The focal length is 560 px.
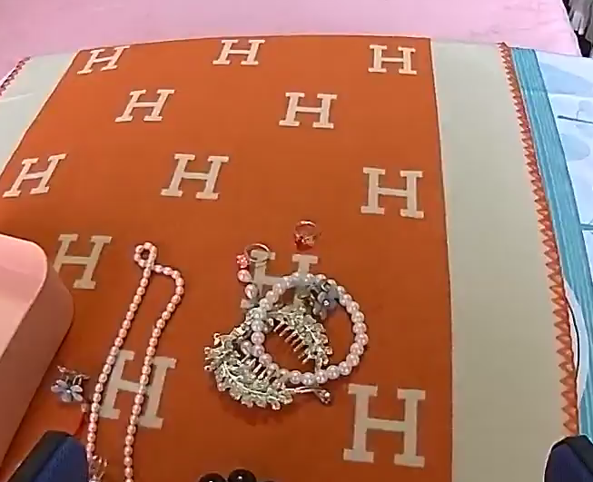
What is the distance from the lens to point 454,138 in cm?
43.4

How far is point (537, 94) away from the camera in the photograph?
471mm

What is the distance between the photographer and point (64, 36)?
33.72 inches

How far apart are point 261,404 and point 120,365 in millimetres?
93

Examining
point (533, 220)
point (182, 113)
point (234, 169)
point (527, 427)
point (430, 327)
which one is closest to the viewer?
point (527, 427)

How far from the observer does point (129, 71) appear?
0.529 m

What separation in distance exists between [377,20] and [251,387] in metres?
0.660

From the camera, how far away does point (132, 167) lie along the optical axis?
436mm

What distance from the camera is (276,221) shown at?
38.9 cm

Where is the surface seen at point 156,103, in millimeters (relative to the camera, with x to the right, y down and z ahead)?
(-126, -125, 487)

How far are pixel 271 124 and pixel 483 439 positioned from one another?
0.969 ft

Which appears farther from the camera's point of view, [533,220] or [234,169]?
[234,169]

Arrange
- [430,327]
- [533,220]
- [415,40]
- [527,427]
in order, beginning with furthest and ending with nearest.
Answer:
1. [415,40]
2. [533,220]
3. [430,327]
4. [527,427]

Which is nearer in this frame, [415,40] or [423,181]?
[423,181]

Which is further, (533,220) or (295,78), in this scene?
(295,78)

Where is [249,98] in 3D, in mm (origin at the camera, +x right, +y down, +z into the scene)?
(-42, -125, 480)

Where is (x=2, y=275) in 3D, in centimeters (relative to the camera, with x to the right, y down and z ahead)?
(-21.3, 2.2, 36.5)

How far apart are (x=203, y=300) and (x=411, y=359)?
13.5cm

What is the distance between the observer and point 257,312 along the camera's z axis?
33.7 centimetres

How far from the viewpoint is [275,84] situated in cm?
49.0

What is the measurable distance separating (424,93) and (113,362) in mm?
337

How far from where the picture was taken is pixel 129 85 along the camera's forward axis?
1.675 feet

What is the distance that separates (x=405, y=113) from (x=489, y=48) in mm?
146
